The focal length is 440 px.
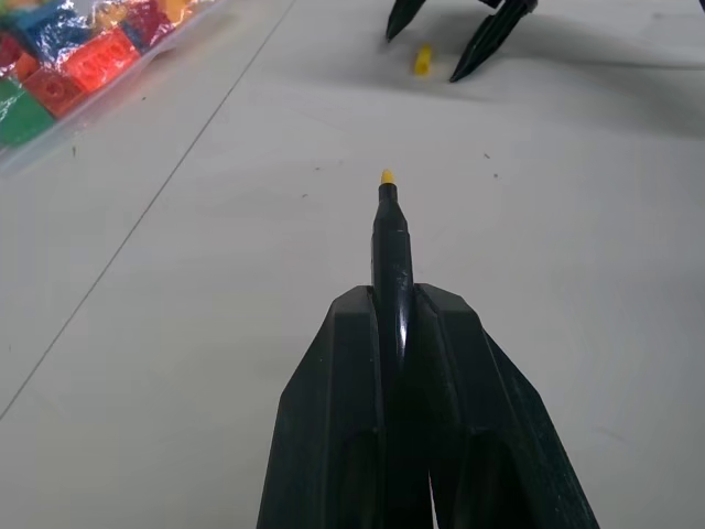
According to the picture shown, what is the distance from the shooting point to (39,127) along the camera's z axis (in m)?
0.348

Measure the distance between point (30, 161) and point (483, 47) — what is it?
14.40 inches

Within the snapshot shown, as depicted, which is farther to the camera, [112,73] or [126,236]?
[112,73]

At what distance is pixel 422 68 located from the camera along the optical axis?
35.4cm

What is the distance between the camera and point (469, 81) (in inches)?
13.39

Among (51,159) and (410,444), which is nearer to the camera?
(410,444)

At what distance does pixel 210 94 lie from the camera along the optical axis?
1.213 ft

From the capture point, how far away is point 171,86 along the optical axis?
384 millimetres

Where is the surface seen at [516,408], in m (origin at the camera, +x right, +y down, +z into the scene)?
(0.023, 0.020, 0.061)

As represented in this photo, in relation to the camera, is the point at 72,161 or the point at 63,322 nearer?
the point at 63,322

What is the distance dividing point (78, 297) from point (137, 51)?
261 mm

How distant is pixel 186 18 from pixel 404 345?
0.475 m

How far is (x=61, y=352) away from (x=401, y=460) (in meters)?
0.230

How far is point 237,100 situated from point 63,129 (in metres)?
0.149

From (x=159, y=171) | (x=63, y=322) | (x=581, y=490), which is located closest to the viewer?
(x=581, y=490)

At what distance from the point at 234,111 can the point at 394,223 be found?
0.295m

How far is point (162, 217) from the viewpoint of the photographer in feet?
0.933

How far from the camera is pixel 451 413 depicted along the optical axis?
0.199 ft

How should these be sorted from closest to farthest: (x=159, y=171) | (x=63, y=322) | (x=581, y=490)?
1. (x=581, y=490)
2. (x=63, y=322)
3. (x=159, y=171)

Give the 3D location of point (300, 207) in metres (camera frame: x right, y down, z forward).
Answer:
(-0.033, -0.037, 0.274)

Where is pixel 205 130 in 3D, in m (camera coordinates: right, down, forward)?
(-0.115, -0.106, 0.339)

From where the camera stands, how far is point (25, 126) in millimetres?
344

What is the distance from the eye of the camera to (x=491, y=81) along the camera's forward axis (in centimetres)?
33.9
